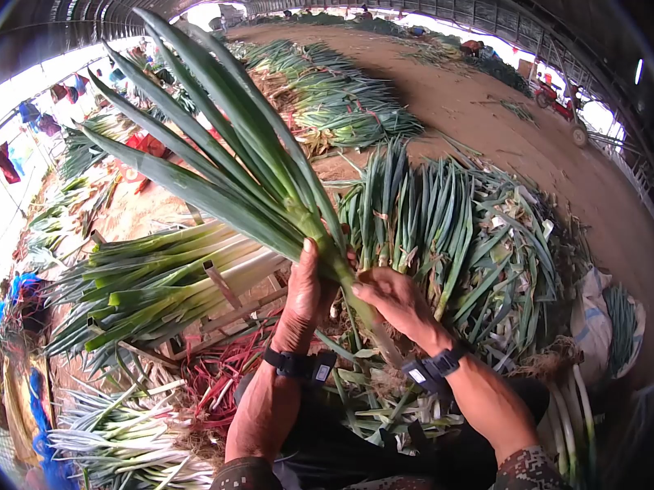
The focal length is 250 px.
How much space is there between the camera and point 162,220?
3.836 feet

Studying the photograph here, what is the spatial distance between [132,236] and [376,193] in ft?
4.410

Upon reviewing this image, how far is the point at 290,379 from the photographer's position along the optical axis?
314mm

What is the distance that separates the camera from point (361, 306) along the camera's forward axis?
38.9 centimetres

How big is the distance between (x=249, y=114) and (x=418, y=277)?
0.766 meters

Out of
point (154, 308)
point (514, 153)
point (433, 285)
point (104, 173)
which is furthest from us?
point (514, 153)

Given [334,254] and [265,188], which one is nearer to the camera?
[265,188]

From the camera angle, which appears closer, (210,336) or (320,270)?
(320,270)

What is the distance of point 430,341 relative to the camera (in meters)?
0.293

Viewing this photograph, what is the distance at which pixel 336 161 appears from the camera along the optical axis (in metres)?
1.418

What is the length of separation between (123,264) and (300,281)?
1.948ft

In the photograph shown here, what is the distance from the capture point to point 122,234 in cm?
114.0

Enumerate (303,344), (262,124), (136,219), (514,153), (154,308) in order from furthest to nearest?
(514,153) > (136,219) > (154,308) > (303,344) > (262,124)

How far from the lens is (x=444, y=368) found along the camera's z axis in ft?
0.916

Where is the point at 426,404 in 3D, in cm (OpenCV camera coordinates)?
(32.7, 50.7, 63.9)

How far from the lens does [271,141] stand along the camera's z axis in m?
0.309

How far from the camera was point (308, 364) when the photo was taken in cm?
33.7

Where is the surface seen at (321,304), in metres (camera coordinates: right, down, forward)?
(-0.008, 0.087, 0.359)

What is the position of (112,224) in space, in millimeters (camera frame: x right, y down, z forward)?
(-1380, -134, 1173)

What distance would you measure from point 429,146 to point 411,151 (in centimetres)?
20.5

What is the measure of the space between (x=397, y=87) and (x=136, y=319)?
3015 mm

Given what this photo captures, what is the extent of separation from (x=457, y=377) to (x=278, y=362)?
0.251 meters

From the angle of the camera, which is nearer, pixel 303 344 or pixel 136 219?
pixel 303 344
